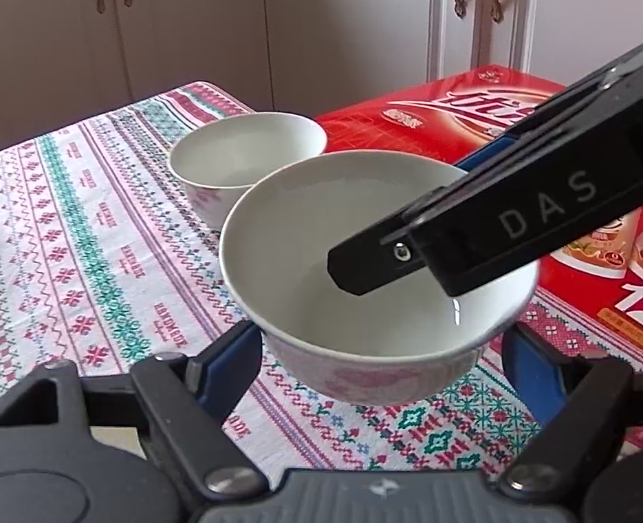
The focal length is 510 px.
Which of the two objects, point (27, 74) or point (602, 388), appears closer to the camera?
point (602, 388)

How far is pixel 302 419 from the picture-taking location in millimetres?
241

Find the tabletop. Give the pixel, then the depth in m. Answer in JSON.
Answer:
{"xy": [46, 241], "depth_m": 0.360}

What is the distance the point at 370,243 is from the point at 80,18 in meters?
1.049

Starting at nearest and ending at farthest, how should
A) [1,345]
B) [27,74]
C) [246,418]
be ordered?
[246,418], [1,345], [27,74]

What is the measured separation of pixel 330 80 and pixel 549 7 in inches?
22.54

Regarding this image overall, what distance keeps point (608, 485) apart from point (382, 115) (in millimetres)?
483

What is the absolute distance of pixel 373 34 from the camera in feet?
2.980

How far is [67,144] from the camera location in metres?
0.484

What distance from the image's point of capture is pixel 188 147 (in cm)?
35.8

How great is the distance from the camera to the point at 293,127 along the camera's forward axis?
1.225ft

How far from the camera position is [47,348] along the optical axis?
279 mm

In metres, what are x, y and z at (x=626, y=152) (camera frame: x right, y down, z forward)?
(0.054, -0.018, 0.078)

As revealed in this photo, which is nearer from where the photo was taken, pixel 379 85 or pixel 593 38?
pixel 593 38

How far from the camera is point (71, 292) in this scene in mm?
317

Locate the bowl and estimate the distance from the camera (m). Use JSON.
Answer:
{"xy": [307, 276], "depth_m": 0.189}

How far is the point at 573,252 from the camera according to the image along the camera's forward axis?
0.337 m

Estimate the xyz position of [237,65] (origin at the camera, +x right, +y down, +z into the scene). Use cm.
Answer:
(-21.8, -48.2, 120.2)

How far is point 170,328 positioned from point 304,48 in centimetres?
97.6
